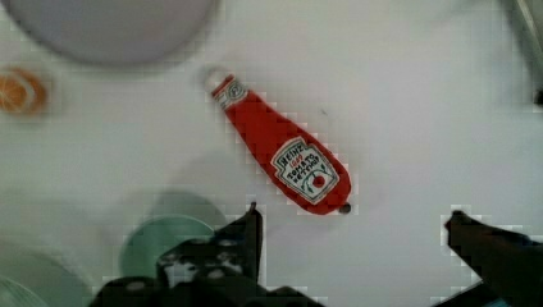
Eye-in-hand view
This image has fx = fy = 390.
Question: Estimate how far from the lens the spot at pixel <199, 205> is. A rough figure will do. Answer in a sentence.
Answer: The spot at pixel <199, 205> sits about 47 centimeters away.

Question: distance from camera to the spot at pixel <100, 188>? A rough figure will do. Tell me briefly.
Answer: Looks like 47 centimeters.

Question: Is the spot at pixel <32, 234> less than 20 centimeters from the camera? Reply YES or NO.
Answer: NO.

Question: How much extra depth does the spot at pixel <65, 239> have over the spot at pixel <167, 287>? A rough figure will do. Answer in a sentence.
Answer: It's 36 centimeters deeper.

